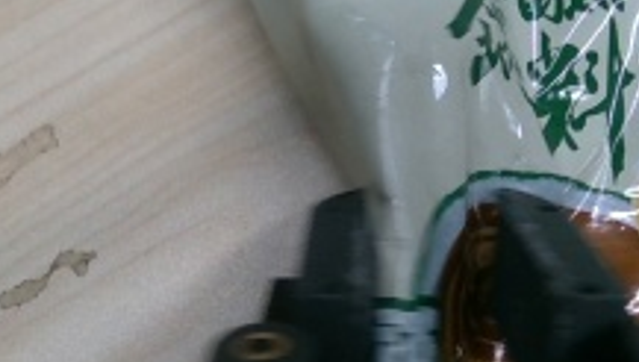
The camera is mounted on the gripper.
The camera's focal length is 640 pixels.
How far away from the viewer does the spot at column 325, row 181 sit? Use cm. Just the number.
12.1

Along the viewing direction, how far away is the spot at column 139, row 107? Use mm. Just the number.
132

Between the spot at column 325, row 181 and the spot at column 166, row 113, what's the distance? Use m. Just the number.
0.036

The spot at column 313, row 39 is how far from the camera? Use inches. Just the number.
4.1

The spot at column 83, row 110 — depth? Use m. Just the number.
0.133

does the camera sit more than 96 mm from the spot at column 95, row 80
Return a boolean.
True

